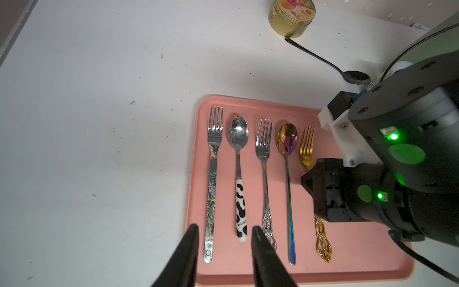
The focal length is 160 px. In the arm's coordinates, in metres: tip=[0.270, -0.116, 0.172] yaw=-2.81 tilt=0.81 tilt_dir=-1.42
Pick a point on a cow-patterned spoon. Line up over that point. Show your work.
Cow-patterned spoon: at (238, 134)
Going straight down, the gripper lands at: (207, 211)
Gap right in the picture ≈ 0.047 m
Gap up in the picture ≈ 0.113 m
Picture right, in the arm's axes = (cos(yaw), sin(yaw)) = (cos(-2.81), sin(-2.81)) = (-0.946, -0.326)
Picture up, in the arm's axes = (-sin(yaw), cos(yaw)) = (0.326, -0.946)
Move = gap right × picture right + gap up × picture up = 0.047 × (-0.946, -0.326) + 0.113 × (0.326, -0.946) = (-0.008, -0.122) m
Goal = tip + move = (0.270, -0.116) + (-0.008, -0.122) = (0.262, -0.238) m
Length of the move = √((-0.008)² + (-0.122)²) = 0.122 m
Already lined up (within 0.02 m)? 0.122 ≥ 0.02, so no
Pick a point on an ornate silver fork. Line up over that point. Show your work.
Ornate silver fork: at (263, 146)
Going straight down, the gripper lands at: (207, 211)
Gap right in the picture ≈ 0.096 m
Gap up in the picture ≈ 0.099 m
Picture right, in the arm's axes = (cos(yaw), sin(yaw)) = (cos(-2.81), sin(-2.81)) = (-0.946, -0.326)
Picture up, in the arm's axes = (-sin(yaw), cos(yaw)) = (0.326, -0.946)
Move = gap right × picture right + gap up × picture up = 0.096 × (-0.946, -0.326) + 0.099 × (0.326, -0.946) = (-0.059, -0.125) m
Goal = tip + move = (0.270, -0.116) + (-0.059, -0.125) = (0.211, -0.241) m
Length of the move = √((-0.059)² + (-0.125)²) = 0.138 m
Already lined up (within 0.02 m)? 0.138 ≥ 0.02, so no
